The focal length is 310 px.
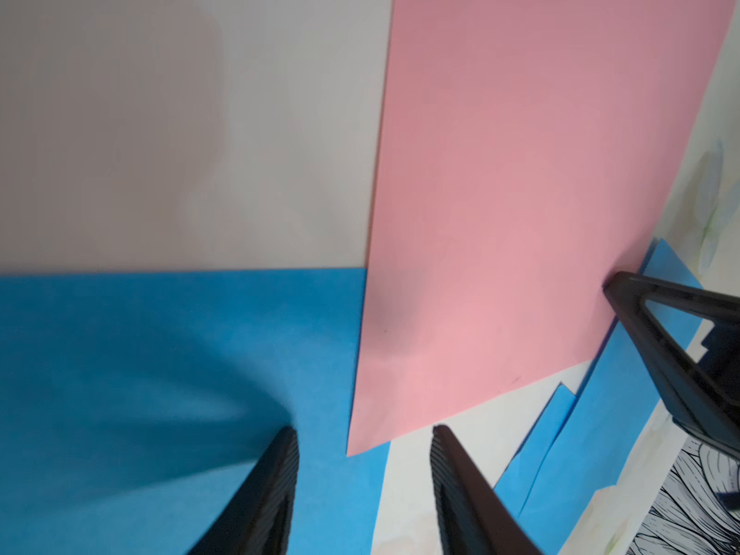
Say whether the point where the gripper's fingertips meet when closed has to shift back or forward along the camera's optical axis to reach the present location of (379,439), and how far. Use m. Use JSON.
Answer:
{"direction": "forward", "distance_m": 0.020}

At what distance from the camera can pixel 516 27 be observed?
0.272 ft

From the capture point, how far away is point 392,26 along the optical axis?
2.64 inches

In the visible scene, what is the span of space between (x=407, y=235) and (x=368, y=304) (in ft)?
0.07

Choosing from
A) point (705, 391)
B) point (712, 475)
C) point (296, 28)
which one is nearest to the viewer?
point (296, 28)

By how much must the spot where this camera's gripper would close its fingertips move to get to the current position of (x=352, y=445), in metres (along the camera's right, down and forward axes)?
(-0.006, 0.007, 0.014)

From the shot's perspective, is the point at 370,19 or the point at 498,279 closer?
the point at 370,19

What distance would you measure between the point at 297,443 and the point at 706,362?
7.91 inches

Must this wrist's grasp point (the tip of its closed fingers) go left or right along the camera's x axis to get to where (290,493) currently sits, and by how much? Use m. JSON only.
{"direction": "left", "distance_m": 0.022}

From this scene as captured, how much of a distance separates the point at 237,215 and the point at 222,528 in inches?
2.30

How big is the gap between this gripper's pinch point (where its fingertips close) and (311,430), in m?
0.02

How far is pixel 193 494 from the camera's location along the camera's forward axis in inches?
3.39

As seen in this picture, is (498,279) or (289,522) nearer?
(289,522)

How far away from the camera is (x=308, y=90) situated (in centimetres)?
6.4

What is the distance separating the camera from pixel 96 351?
0.06 meters

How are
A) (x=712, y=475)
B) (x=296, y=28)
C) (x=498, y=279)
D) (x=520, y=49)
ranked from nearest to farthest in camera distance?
(x=296, y=28) → (x=520, y=49) → (x=498, y=279) → (x=712, y=475)

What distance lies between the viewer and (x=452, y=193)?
91 mm

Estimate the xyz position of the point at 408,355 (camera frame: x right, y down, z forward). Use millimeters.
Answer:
(13, 25, 108)

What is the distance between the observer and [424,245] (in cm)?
9.4

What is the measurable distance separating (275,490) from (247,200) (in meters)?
0.06

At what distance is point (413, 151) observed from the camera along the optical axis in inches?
3.17

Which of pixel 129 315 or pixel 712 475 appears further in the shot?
pixel 712 475

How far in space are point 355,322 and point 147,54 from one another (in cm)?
7.1

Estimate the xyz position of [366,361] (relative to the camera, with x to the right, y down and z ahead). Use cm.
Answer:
(-0.1, 2.5, 10.0)

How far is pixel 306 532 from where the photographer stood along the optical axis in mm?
113

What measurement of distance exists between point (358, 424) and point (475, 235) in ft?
0.23

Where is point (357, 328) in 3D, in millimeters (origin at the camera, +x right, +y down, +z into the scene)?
(-4, 14, 93)
